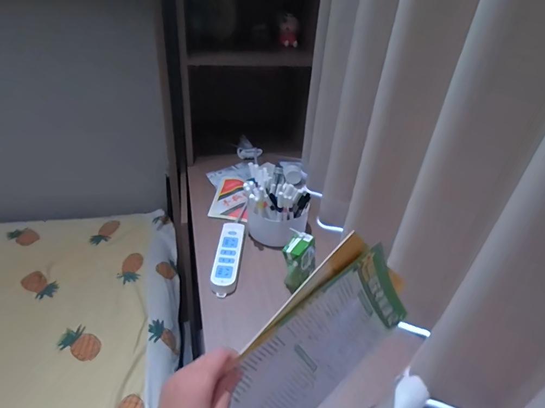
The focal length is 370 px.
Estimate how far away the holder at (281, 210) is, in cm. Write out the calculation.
Endpoints: (274, 165), (274, 247)
True size ≈ 19.3 cm
Size in the image = 247 - 165 = 82 px
Distance from the camera = focal length × true size / size in the image = 370 × 19.3 / 82 = 87.1 cm
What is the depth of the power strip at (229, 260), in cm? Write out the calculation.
Endpoints: (233, 222), (220, 297)
True size ≈ 16.9 cm
Size in the image = √((233 - 220)² + (297 - 222)²) = 76 px
Distance from the camera = focal length × true size / size in the image = 370 × 16.9 / 76 = 82.3 cm
